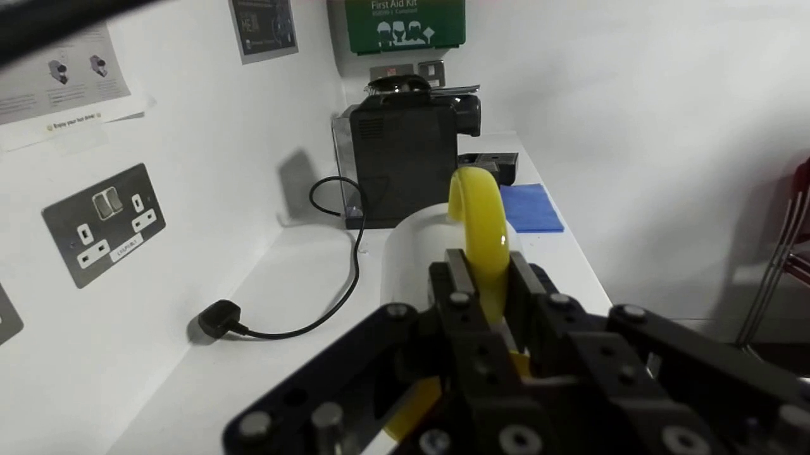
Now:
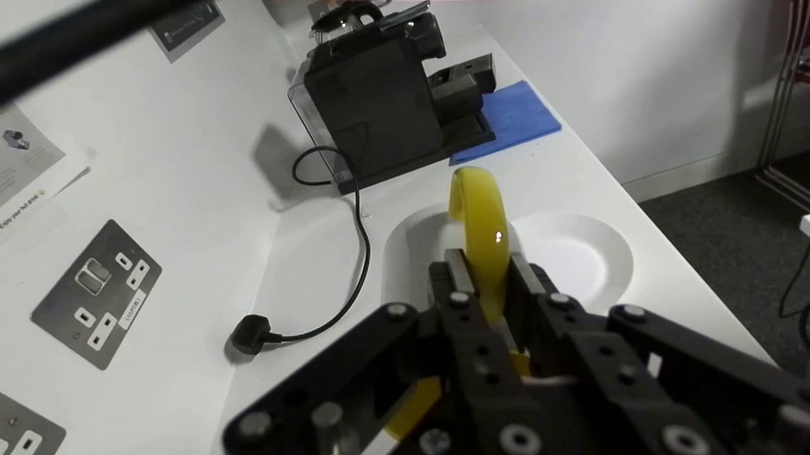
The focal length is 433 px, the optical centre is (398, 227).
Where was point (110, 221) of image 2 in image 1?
[141, 164]
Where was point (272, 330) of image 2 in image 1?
[241, 321]
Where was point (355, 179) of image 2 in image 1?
[365, 218]
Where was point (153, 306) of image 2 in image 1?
[144, 253]
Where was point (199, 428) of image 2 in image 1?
[137, 387]
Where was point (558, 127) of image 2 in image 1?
[560, 229]
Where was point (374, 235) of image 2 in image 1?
[366, 269]
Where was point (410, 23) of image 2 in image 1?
[457, 98]
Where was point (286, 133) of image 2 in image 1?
[314, 163]
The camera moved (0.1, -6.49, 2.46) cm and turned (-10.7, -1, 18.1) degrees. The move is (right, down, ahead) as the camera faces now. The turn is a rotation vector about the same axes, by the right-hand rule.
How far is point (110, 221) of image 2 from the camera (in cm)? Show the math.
In image 1: (141, 164)
Lens distortion: small
With the camera's turn undone = (141, 164) rotated by (10.7, 1, -18.1) degrees = (125, 166)
Parallax in y = 166 - 221 = -55 px
Pixels from centre = 166 - 227 = -61 px
Depth = (focal length · move down - pixels from centre · move ahead) / parallax = (433 · (-6.49) - (-61) · 2.46) / (-55) = (-2810.17 - (-150.06)) / (-55) = -2660.11 / (-55) = 48.4 cm
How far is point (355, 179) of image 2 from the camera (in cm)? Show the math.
In image 1: (365, 218)
Lens distortion: small
With the camera's turn undone = (365, 218) rotated by (10.7, 1, -18.1) degrees = (358, 147)
Parallax in y = 147 - 179 = -32 px
Pixels from centre = 147 - 227 = -80 px
Depth = (focal length · move down - pixels from centre · move ahead) / parallax = (433 · (-6.49) - (-80) · 2.46) / (-32) = (-2810.17 - (-196.8)) / (-32) = -2613.37 / (-32) = 81.7 cm
